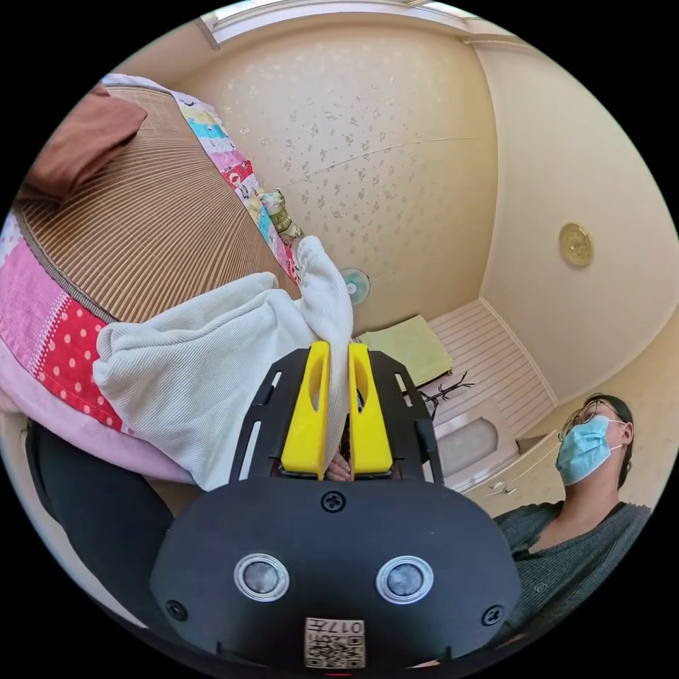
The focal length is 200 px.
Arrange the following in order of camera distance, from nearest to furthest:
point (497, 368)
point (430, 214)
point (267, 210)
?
point (267, 210) < point (430, 214) < point (497, 368)

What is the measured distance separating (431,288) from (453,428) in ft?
6.789

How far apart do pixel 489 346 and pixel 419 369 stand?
1.449 meters

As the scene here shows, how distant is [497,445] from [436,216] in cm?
310.9

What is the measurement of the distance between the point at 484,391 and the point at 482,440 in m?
0.743

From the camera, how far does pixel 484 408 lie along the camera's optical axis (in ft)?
7.917

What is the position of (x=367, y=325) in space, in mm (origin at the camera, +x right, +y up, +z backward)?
(385, 326, -2984)

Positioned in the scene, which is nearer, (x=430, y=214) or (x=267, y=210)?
(x=267, y=210)

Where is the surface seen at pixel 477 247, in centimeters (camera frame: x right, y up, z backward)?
(195.9, 143.9, -229.0)

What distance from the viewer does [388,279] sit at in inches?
95.94

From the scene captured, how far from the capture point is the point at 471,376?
2696 mm

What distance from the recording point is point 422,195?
1632mm

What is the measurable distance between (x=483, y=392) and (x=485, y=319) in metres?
1.360

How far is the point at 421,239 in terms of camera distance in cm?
206.7

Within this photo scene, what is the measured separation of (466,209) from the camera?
1.812m

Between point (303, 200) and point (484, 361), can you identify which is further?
point (484, 361)

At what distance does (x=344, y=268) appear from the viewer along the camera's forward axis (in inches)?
83.58

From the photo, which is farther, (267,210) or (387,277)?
(387,277)

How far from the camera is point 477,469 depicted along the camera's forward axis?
205.1 centimetres

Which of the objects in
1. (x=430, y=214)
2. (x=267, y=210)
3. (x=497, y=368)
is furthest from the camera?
(x=497, y=368)

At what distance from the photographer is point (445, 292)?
9.478ft

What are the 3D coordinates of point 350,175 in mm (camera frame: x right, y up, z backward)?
(75, 1512, -1375)

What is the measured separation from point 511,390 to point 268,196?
3.838m
